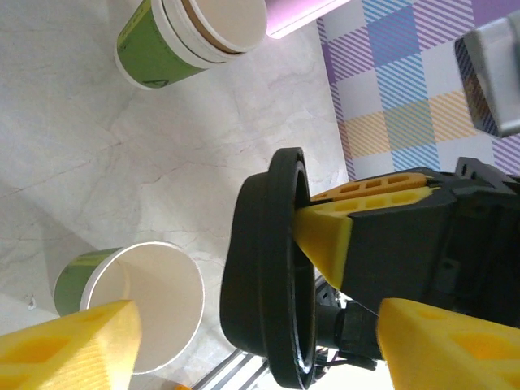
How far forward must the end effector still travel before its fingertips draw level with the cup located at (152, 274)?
15.0 cm
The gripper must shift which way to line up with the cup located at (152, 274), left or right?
left
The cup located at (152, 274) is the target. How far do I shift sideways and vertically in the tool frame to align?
9.0 cm left / 10.9 cm down
